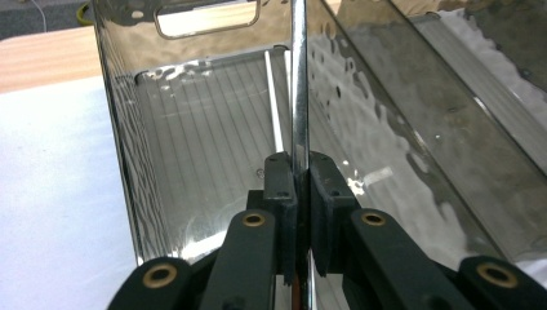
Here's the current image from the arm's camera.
what is distance of point (521, 110) to the camera
(Unit: cm)
Answer: 27.7 cm
what is distance of point (328, 233) to the camera
(Unit: cm)
Answer: 7.6 cm
what is distance of point (396, 158) to the camera
(Unit: cm)
Answer: 17.6 cm
